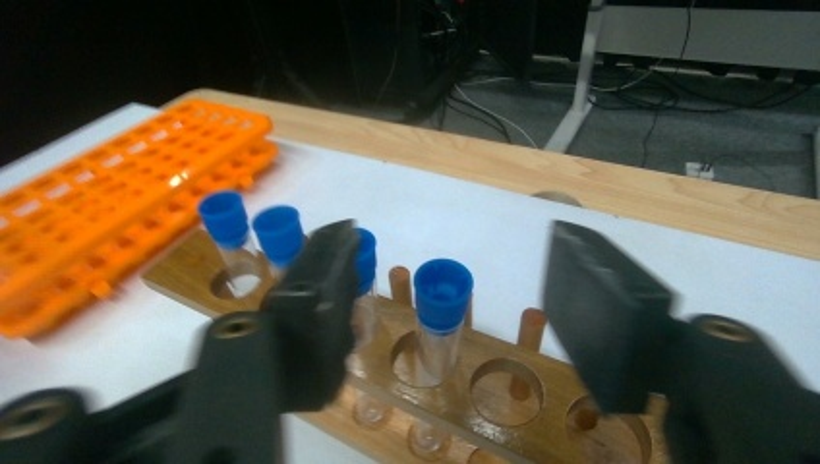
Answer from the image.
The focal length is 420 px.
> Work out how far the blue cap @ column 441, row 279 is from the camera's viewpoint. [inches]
4.7
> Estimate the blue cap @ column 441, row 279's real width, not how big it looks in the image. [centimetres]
1.4
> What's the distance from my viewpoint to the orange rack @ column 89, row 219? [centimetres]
29.0
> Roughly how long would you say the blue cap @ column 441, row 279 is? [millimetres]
21
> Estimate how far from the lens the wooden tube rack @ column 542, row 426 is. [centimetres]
12.3
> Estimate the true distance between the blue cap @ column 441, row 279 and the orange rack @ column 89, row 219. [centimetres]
28.9
